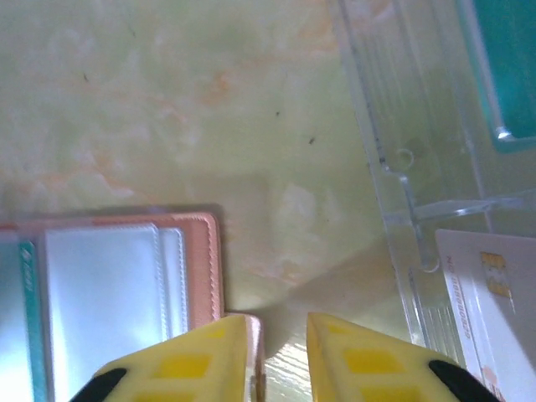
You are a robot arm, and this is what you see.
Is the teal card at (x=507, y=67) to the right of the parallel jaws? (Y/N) Y.
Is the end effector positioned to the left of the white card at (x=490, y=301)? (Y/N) Y.
